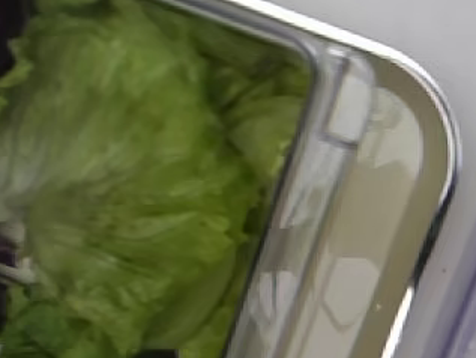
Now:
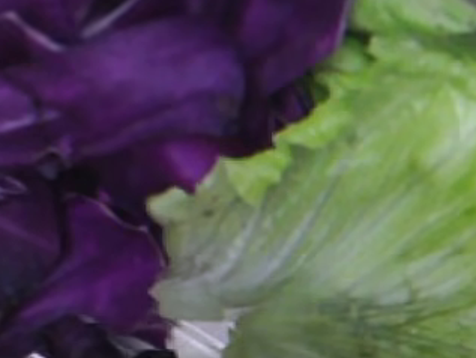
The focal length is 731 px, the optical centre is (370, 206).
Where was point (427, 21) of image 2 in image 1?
[73, 1]
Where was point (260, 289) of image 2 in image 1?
[25, 192]
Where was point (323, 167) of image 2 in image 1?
[36, 103]
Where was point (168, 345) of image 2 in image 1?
[16, 261]
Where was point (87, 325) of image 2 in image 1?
out of view
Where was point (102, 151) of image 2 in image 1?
out of view
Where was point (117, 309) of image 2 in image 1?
out of view
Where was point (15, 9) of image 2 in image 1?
out of view
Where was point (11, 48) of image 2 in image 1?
out of view
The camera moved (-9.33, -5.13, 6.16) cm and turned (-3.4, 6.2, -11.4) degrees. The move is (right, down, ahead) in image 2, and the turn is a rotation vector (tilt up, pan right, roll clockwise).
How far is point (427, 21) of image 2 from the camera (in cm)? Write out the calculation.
In image 1: (73, 1)
Lens distortion: small
Corrected for the turn = (73, 1) rotated by (3.4, -6.2, 11.4) degrees = (24, -125)
Shift in x = 24 - 427 = -403 px
Pixels from centre = 24 - 370 = -346 px
Depth = (focal length × move right - pixels from centre × move ahead) / shift = (731 × (-9.33) - (-346) × 6.16) / (-403) = (-6820.23 - (-2131.36)) / (-403) = -4688.87 / (-403) = 11.6 cm
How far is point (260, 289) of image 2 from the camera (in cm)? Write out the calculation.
In image 1: (25, 192)
Lens distortion: small
Corrected for the turn = (25, 192) rotated by (3.4, -6.2, 11.4) degrees = (-64, 66)
Shift in x = -64 - 260 = -324 px
Pixels from centre = -64 - 370 = -434 px
Depth = (focal length × move right - pixels from centre × move ahead) / shift = (731 × (-9.33) - (-434) × 6.16) / (-324) = (-6820.23 - (-2673.44)) / (-324) = -4146.79 / (-324) = 12.8 cm
